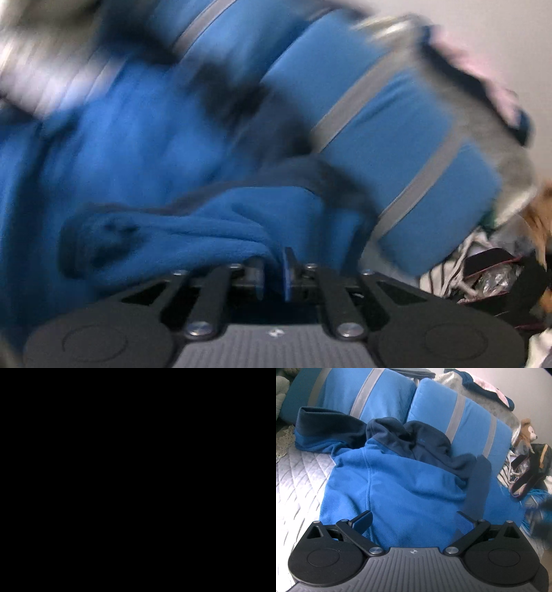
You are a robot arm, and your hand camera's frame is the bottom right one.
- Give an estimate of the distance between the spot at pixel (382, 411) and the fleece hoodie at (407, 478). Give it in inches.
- about 11.5 inches
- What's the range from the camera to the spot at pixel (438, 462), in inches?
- about 16.9 inches
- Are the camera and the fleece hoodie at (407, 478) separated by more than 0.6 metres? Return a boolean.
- false
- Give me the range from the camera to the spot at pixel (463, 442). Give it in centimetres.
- about 50.5 centimetres
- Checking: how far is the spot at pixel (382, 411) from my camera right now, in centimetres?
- about 40.5 centimetres
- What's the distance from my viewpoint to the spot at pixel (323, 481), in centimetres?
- about 24.3 centimetres
